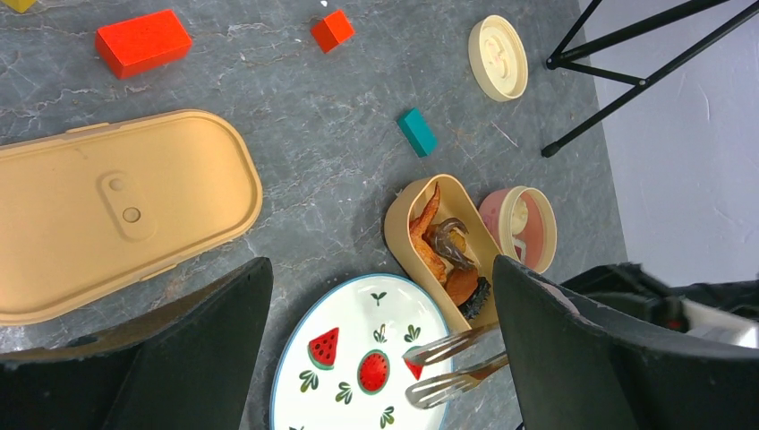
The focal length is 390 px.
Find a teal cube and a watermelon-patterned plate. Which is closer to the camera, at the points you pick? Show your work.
Teal cube: pixel (412, 124), depth ≈ 42.3 cm
Watermelon-patterned plate: pixel (344, 380), depth ≈ 34.7 cm
Depths: 34.7 < 42.3
Closer to the camera: watermelon-patterned plate
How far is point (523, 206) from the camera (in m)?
0.505
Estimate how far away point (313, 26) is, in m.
0.366
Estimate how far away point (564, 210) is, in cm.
65.9
